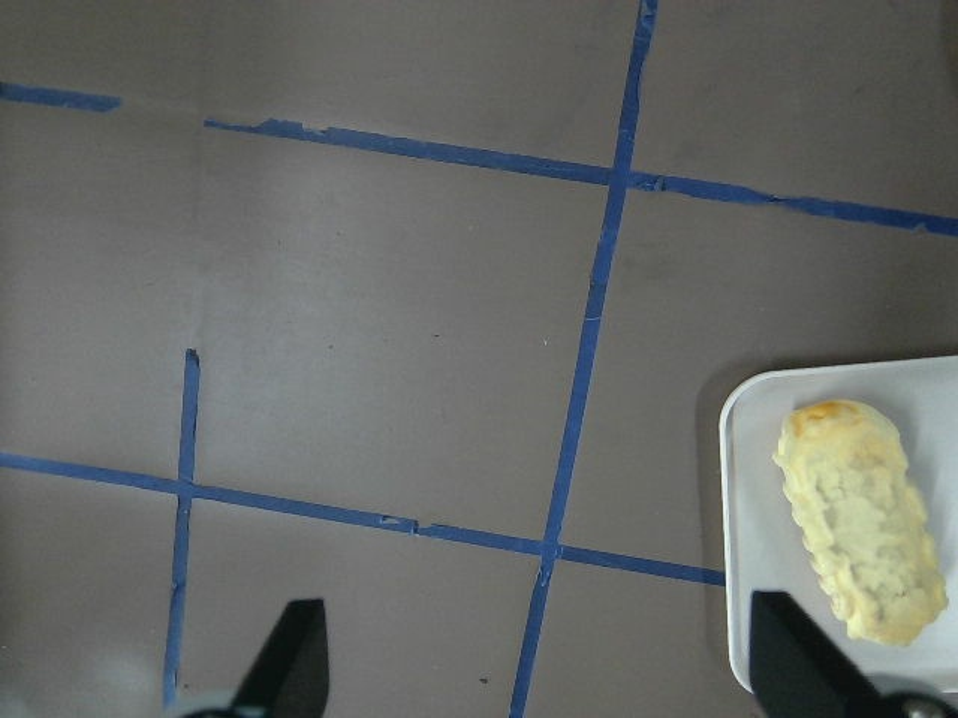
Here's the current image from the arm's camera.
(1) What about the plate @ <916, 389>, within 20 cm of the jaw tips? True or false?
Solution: False
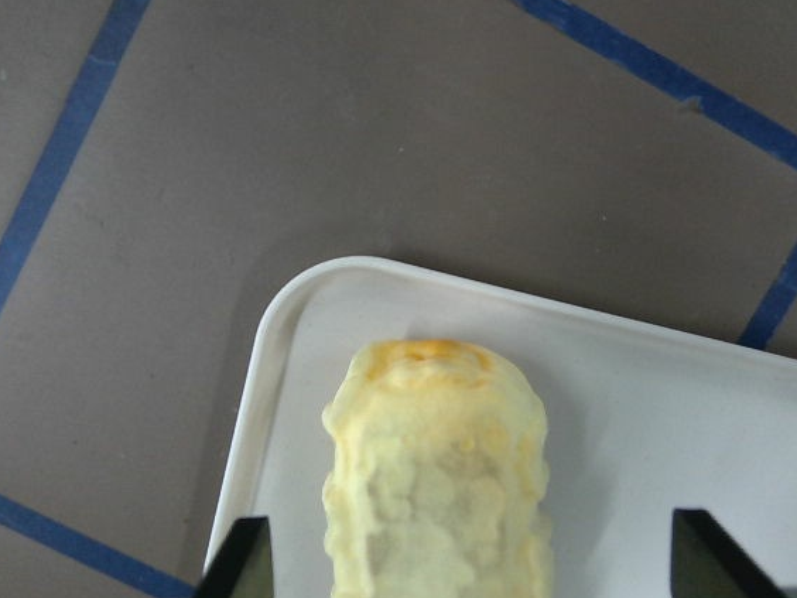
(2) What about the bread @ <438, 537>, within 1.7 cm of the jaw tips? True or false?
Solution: False
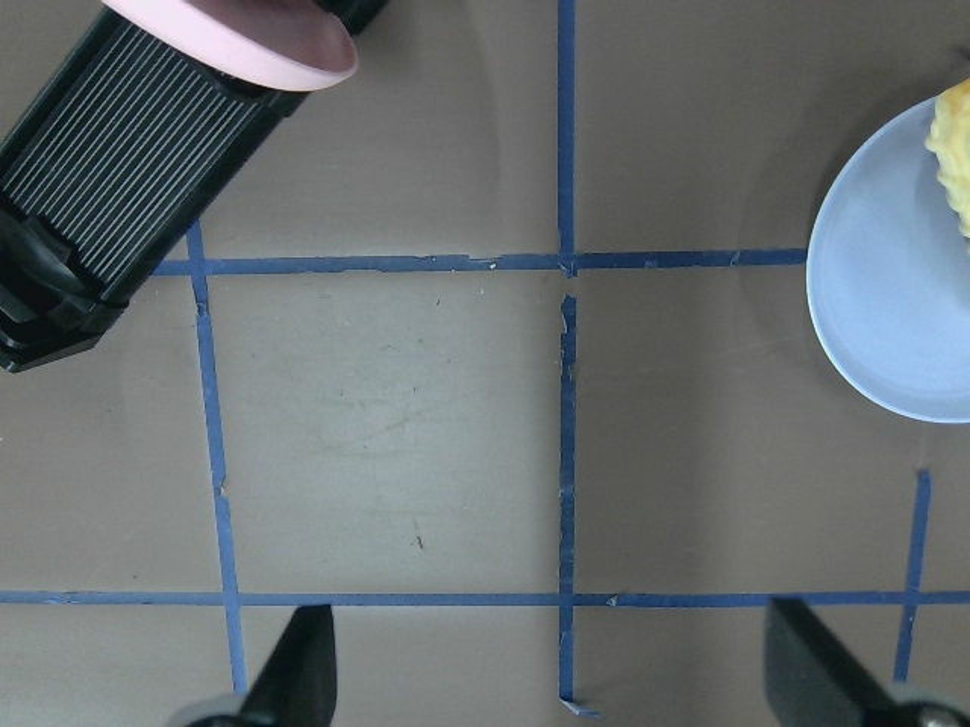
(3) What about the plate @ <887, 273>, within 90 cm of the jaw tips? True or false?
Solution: True
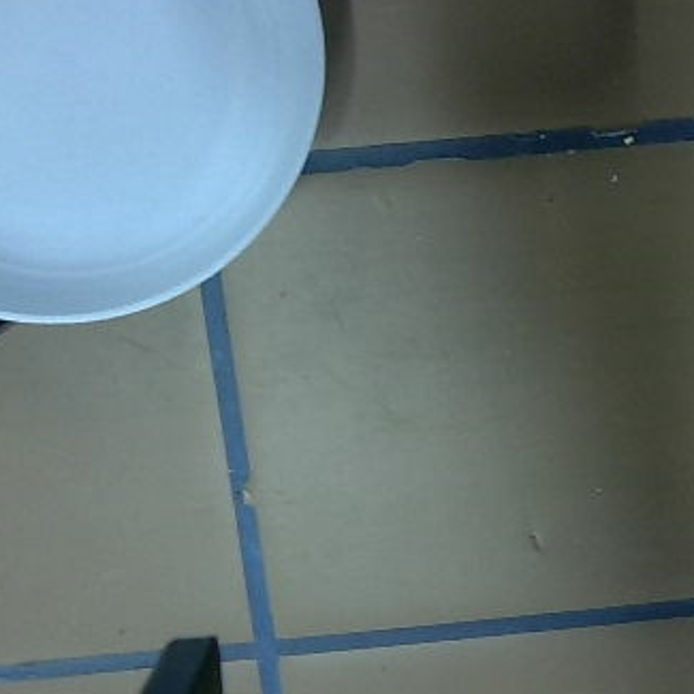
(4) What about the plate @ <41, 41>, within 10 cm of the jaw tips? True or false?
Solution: False
